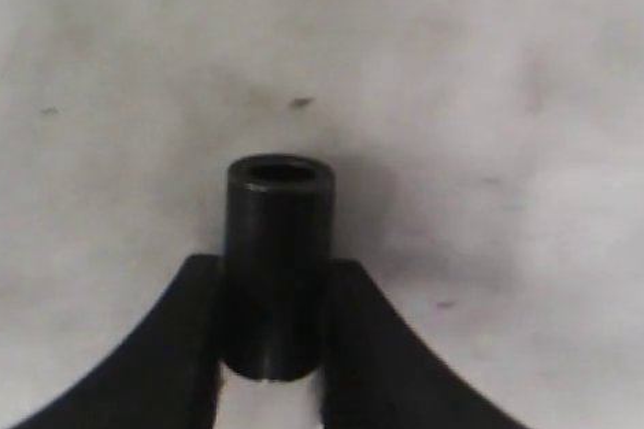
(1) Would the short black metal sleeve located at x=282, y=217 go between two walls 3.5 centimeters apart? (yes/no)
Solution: Yes
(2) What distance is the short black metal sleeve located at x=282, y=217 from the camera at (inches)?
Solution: 4.0
